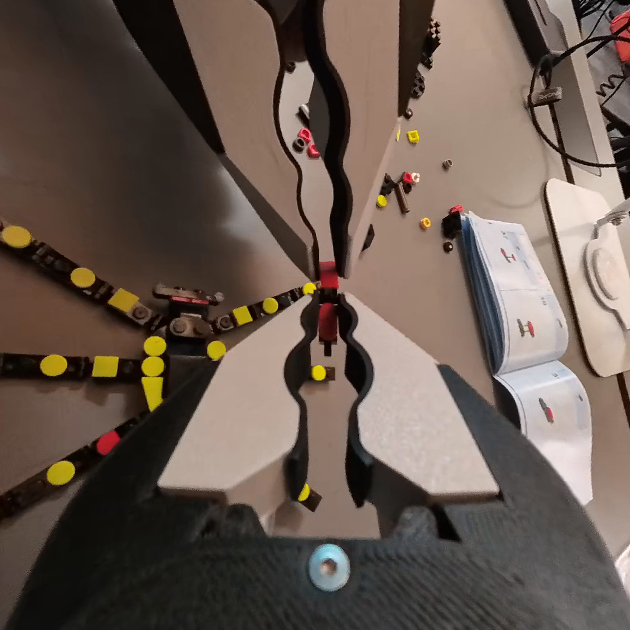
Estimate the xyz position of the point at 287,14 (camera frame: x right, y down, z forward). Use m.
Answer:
(-0.009, -0.105, 0.126)

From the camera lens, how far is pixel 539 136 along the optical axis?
1.325 ft

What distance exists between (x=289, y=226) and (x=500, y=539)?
0.112 meters

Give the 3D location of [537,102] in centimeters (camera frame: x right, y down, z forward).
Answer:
(25.4, -24.2, 39.4)

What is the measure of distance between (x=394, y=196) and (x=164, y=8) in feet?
0.627

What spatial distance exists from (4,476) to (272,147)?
147 millimetres

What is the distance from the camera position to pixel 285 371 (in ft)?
0.302

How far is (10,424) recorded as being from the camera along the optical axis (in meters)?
0.131

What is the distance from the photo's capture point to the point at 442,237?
0.277 metres

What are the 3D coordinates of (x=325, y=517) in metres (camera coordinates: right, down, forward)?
(0.006, 0.105, 0.179)

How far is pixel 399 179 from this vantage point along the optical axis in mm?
264

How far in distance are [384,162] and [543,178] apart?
0.359 m

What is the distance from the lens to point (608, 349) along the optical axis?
371mm

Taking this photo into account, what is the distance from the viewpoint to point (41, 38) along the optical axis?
0.166m

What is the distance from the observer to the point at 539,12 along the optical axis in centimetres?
42.7

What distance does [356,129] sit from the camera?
0.120 m

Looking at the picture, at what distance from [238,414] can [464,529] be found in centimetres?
5.0

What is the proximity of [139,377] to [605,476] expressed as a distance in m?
0.411
